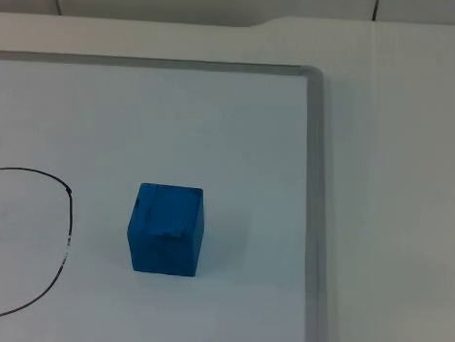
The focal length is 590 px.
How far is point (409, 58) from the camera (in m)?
0.66
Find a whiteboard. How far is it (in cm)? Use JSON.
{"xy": [91, 130], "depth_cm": 57.2}
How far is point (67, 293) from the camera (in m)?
0.45
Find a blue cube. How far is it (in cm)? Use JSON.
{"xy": [166, 225], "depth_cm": 42.8}
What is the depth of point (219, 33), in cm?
69.8
